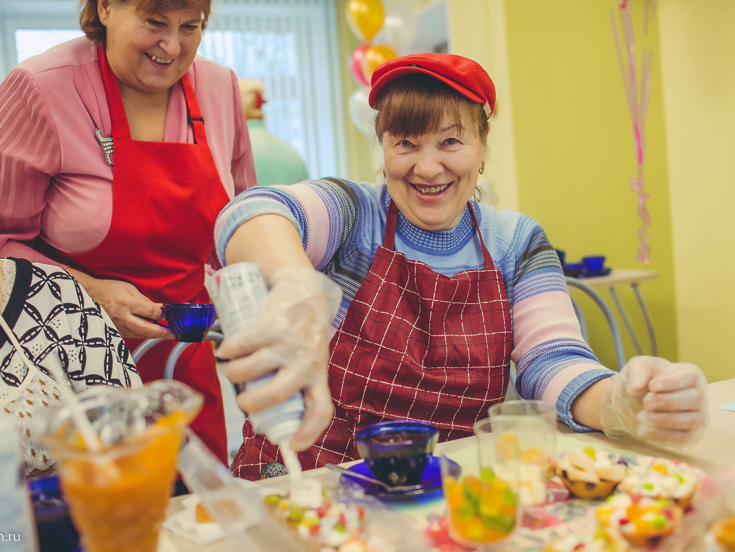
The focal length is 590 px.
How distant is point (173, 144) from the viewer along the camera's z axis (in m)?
1.46

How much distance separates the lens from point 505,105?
3.19 metres

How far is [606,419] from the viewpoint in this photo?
3.13 ft

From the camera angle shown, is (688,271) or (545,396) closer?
(545,396)

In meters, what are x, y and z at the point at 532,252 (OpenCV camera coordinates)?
(0.35, -0.05, 1.26)

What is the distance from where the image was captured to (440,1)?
153 inches

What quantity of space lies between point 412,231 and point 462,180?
148 mm

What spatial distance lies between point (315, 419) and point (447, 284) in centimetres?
59

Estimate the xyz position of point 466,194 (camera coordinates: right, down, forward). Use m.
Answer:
(0.21, -0.17, 1.25)

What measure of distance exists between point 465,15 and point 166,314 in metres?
2.96

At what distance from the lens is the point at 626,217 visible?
3.30m

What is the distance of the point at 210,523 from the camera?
2.26 feet

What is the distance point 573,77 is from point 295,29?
11.0 feet

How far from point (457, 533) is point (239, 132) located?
138 cm

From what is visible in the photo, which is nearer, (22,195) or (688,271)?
(22,195)

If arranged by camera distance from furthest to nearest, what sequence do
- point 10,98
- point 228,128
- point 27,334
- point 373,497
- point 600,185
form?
point 600,185, point 228,128, point 10,98, point 27,334, point 373,497

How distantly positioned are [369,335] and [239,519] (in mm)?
589

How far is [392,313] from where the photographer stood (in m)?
1.15

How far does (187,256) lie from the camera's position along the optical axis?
154 centimetres

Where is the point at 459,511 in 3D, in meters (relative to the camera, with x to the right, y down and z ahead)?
(0.09, 0.23, 0.59)

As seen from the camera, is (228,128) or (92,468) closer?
(92,468)

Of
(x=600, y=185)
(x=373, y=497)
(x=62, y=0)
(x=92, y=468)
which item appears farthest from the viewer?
(x=62, y=0)

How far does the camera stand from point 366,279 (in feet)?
3.86
